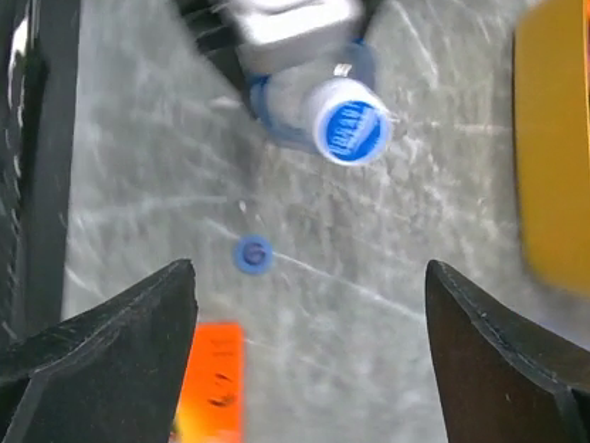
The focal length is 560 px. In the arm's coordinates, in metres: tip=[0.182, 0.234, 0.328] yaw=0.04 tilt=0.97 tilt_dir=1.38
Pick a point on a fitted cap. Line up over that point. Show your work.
Fitted cap: at (351, 127)
Going straight down, the gripper lands at: (201, 249)
Gap right in the picture ≈ 0.032 m
Gap up in the picture ≈ 0.052 m
Picture right, in the arm's axes = (cos(yaw), sin(yaw)) = (cos(0.04), sin(0.04)) = (0.999, 0.040)
Picture up, in the arm's axes = (-sin(yaw), cos(yaw)) = (-0.040, 0.999)
Move = gap right × picture right + gap up × picture up = 0.032 × (0.999, 0.040) + 0.052 × (-0.040, 0.999) = (0.030, 0.053) m
Target = tip + move = (0.182, 0.234) + (0.030, 0.053) = (0.212, 0.287) m
Length of the move = √(0.030² + 0.053²) = 0.061 m
Lined up before the move (within 0.02 m)? 0.061 ≥ 0.02, so no
